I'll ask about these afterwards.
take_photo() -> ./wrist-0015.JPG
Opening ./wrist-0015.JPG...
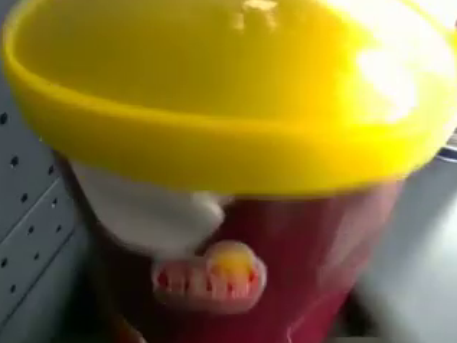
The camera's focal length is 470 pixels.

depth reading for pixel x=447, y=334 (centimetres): 26.0
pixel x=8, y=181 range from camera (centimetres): 21.6
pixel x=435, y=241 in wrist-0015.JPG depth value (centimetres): 31.6
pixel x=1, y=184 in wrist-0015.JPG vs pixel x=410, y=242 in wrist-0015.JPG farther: pixel x=410, y=242 in wrist-0015.JPG
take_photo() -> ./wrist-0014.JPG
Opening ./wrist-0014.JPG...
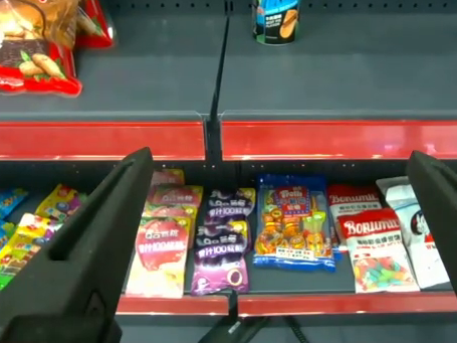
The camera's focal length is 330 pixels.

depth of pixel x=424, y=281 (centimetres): 57.9
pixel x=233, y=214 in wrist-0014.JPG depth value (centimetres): 70.5
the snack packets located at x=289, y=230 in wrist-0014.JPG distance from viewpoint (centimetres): 64.6
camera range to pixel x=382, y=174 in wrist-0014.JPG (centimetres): 75.1
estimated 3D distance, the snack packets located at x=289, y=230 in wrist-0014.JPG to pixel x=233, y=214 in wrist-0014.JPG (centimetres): 12.7
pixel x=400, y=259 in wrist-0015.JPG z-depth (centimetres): 30.1
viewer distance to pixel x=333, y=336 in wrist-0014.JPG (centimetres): 87.5
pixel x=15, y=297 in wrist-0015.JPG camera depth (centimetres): 23.9
